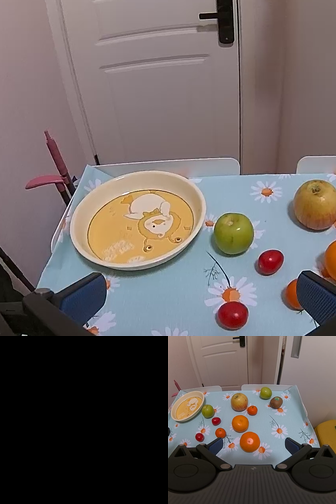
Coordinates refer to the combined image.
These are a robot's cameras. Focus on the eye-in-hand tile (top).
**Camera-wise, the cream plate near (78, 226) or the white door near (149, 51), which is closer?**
The nearer one is the cream plate.

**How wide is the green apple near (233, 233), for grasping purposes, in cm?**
I'd say 5.4 cm.

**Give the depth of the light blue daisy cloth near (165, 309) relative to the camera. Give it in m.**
It's roughly 0.340 m from the lens.

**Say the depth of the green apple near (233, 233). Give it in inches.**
Its depth is about 14.5 in.

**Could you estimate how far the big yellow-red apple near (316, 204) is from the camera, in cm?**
38.9 cm or so.

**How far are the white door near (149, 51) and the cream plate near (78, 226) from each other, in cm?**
Straight line: 102.3 cm.

